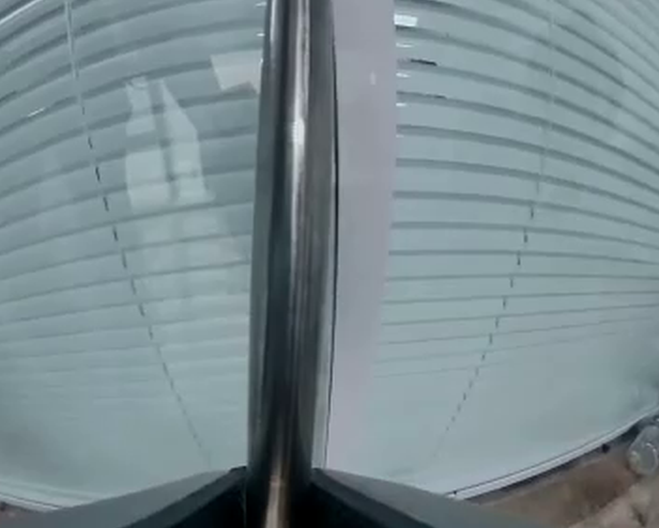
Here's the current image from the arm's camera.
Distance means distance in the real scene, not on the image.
How far do you reckon pixel (436, 200) is from pixel (511, 256)?
104 millimetres
Seen from the camera, which is farther off, pixel (378, 327) or pixel (183, 134)?
pixel (378, 327)
What distance separates pixel (436, 200) from the camera?
224 millimetres
